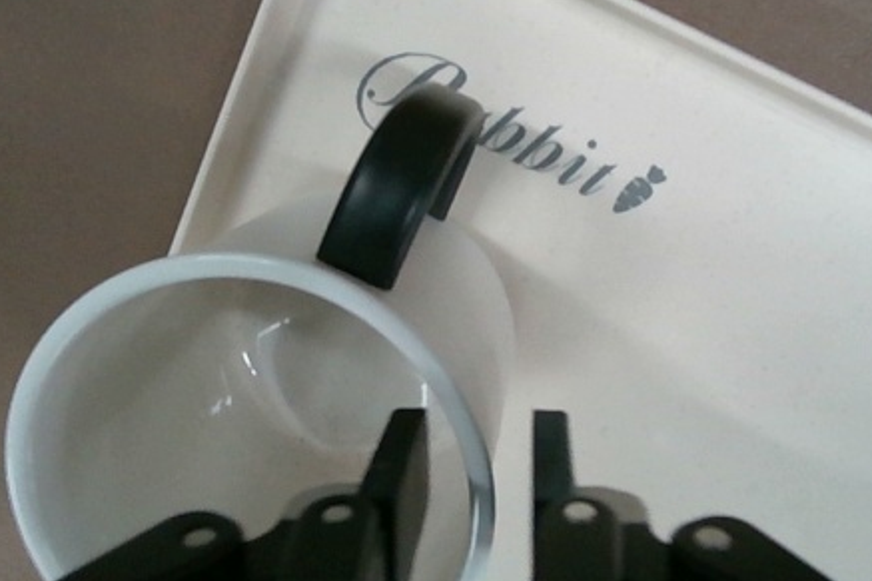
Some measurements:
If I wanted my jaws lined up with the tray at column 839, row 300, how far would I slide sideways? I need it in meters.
I need to move sideways to line up with the tray at column 839, row 300, and the move is 0.096 meters right.
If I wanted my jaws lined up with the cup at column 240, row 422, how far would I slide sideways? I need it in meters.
I need to move sideways to line up with the cup at column 240, row 422, and the move is 0.069 meters left.
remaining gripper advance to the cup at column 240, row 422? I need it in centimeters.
Ignoring sideways offset, the cup at column 240, row 422 is ahead of the fingertips along the gripper's axis by 5.1 centimeters.
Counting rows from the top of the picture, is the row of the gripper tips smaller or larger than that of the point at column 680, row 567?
The row number is smaller for the gripper tips.
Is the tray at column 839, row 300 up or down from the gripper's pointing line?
In the gripper's frame, the vertical direction toward the tray at column 839, row 300 is up.
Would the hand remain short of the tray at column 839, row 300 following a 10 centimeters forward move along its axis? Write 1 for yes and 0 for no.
0
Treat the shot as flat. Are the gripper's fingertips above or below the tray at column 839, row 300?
In the shot, the gripper's fingertips are below the tray at column 839, row 300.
